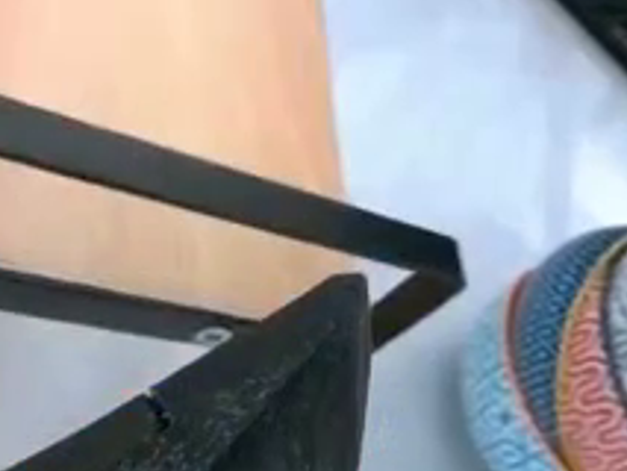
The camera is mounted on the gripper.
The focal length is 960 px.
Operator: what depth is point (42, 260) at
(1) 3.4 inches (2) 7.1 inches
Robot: 2
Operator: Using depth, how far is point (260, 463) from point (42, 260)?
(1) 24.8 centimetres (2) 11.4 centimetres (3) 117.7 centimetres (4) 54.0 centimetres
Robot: 2
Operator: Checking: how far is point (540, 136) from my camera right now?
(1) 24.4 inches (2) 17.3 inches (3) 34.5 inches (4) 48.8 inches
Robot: 1
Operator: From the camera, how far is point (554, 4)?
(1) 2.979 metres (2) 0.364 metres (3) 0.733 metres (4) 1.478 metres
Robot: 3
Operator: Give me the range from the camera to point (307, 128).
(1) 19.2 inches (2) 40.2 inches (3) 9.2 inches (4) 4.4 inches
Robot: 3
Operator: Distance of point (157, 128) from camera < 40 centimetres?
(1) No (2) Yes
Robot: 2
